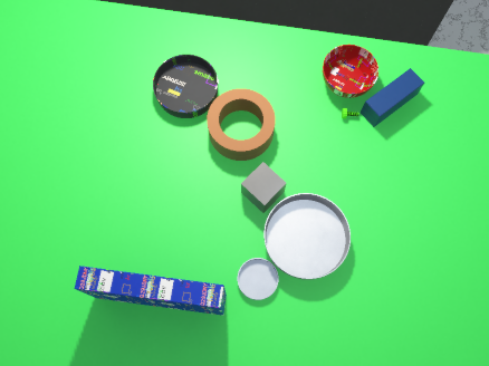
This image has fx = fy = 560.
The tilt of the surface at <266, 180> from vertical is 90 degrees.
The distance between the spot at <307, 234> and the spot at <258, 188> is 4 inches.
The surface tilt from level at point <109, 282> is 0 degrees.
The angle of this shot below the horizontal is 73 degrees.
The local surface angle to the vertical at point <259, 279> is 90 degrees.
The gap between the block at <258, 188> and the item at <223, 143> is 1 inch.
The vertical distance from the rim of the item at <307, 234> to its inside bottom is 1 inch.
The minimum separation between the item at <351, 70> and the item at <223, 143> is 4 inches.
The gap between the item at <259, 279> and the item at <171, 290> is 1 inch.
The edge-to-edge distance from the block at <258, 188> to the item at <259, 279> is 3 inches.
